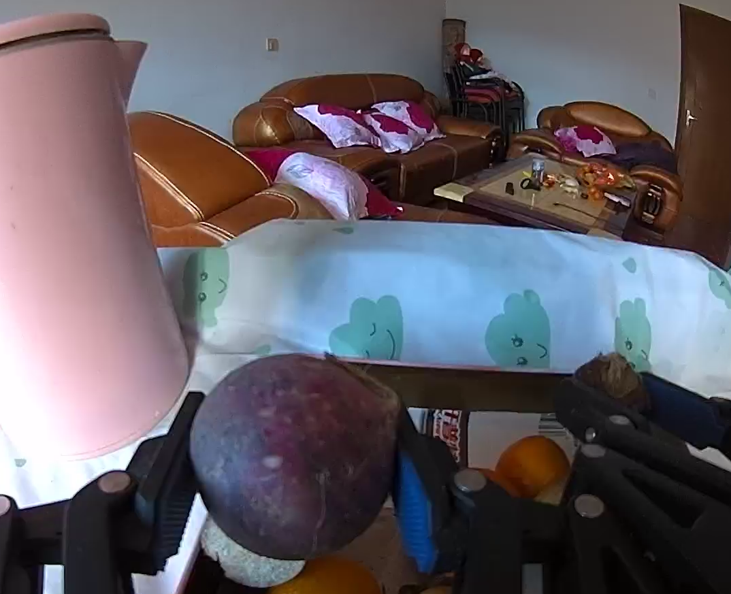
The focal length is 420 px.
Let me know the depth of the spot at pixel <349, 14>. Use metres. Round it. ~2.77 m
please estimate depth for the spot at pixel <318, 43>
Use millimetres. ~2637 mm
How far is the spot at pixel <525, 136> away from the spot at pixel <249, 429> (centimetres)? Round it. ~367 cm
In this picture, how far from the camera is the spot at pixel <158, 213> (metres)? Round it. ~0.96 m
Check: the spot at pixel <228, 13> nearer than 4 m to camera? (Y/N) Y
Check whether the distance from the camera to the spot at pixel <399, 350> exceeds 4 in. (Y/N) Y
